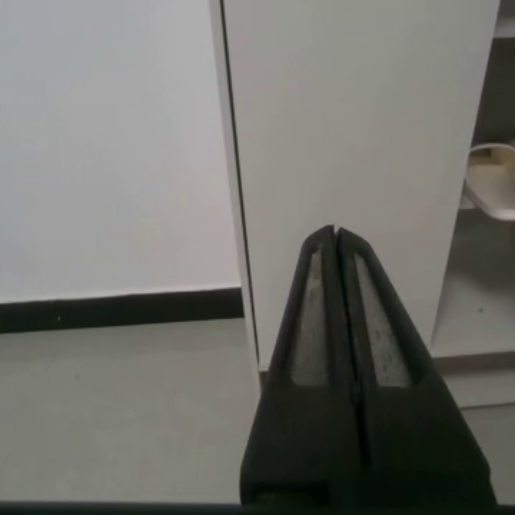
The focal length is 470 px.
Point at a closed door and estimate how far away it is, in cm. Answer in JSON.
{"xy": [358, 143], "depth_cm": 41.1}
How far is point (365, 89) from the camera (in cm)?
38.3
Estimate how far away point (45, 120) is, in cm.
62.4
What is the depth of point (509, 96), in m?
0.665
